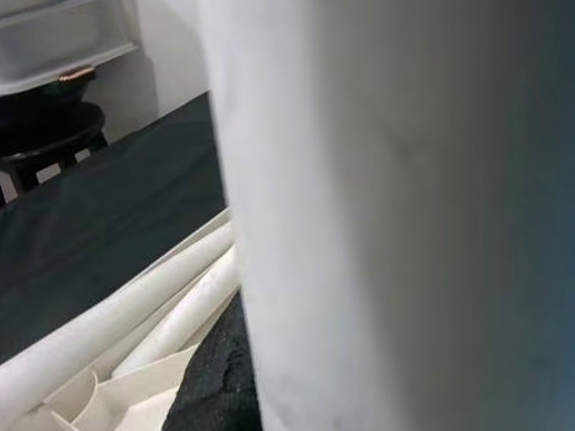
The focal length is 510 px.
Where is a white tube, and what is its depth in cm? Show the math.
Pixel: (219, 283)
Edges: (172, 311), (193, 332)
Apparent span = √((193 - 172)² + (332 - 311)²) = 30 px
Actual span ≈ 2.4 cm
Distance = focal length · actual span / apparent span = 510 · 2.4 / 30 = 40.8 cm
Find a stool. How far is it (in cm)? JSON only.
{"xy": [22, 150], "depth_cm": 85.8}
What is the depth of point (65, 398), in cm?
34.8
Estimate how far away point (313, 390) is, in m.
0.06
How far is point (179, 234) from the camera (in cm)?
57.9
